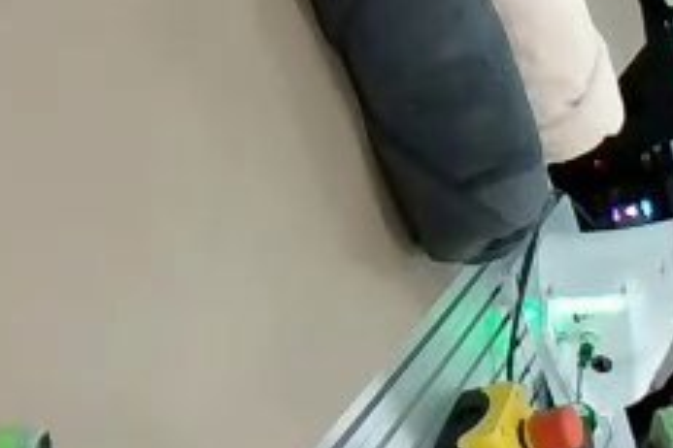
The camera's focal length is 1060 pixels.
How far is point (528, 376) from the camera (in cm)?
97.1
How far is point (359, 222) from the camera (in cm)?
50.0
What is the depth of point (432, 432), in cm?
80.9
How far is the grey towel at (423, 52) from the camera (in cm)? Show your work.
True size ≈ 8.1 cm
Edge pixels: (348, 82), (502, 21)
Size in the image = sqrt((502 - 348)^2 + (82 - 21)^2) = 166 px
Depth = focal length * true size / size in the image = 1060 * 8.1 / 166 = 51.7 cm
